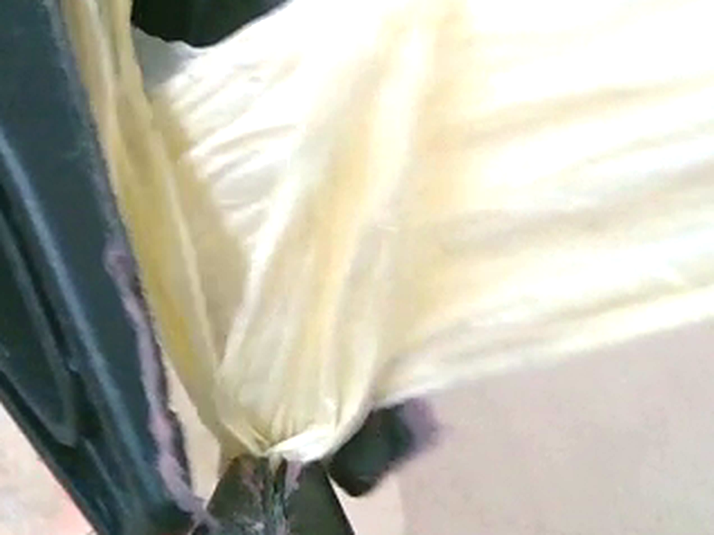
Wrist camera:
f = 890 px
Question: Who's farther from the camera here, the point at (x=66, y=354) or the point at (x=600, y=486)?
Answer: The point at (x=600, y=486).

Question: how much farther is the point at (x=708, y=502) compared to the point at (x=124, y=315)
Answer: Around 366 millimetres.

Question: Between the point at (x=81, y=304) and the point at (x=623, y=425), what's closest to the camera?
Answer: The point at (x=81, y=304).

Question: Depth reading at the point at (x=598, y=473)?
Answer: Around 446 millimetres.

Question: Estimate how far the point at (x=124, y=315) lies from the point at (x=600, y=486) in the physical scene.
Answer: Around 393 millimetres.

